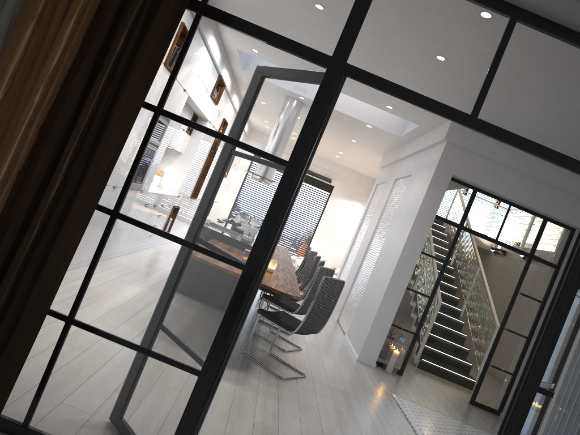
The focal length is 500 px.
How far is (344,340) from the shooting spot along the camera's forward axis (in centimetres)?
746

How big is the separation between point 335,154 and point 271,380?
9.44m

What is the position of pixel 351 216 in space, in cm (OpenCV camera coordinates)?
(182, 35, 1489)

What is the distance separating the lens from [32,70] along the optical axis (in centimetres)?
199

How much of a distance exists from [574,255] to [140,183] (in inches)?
79.9

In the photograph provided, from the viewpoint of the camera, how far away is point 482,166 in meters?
6.54

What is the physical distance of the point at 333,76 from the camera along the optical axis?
7.58 feet

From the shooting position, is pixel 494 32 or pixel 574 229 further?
pixel 574 229

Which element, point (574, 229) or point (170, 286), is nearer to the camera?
point (170, 286)

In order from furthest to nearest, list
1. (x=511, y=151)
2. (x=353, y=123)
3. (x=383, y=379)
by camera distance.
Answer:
(x=353, y=123) → (x=511, y=151) → (x=383, y=379)

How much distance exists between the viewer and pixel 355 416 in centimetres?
439

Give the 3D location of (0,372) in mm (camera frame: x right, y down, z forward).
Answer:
(-1060, 616, 1840)

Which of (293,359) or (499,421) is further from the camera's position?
(499,421)

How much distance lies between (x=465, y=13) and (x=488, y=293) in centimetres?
705

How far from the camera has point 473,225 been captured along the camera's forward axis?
22.1 ft

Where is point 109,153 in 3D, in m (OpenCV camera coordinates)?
(-0.68, -0.19, 1.91)

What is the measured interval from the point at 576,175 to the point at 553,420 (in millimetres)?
5336

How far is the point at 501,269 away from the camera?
11.4 metres

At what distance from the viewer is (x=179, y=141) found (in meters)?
2.30

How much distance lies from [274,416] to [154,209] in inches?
83.4

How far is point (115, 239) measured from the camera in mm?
2292

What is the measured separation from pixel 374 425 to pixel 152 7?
12.5ft

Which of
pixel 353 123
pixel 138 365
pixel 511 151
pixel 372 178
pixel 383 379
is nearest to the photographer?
pixel 138 365
